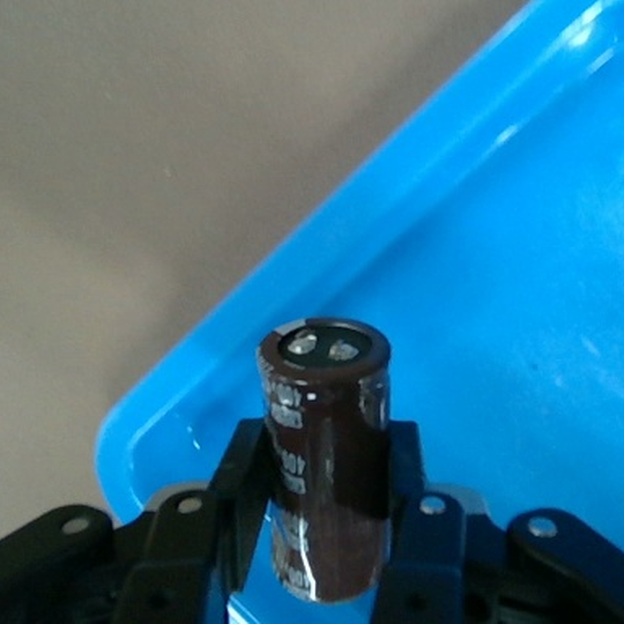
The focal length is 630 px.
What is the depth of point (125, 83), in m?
0.213
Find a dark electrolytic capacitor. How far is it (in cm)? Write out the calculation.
Position in the image: (322, 364)
Endpoints: (277, 460), (387, 460)
Span in pixels = 387 - 277 = 110 px
Physical span ≈ 2.5 cm
Distance = focal length · physical span / span in pixels = 630 · 2.5 / 110 = 14.3 cm
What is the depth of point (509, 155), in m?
0.191
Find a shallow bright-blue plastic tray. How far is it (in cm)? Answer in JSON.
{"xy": [611, 254], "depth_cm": 19.3}
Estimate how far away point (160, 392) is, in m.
0.204
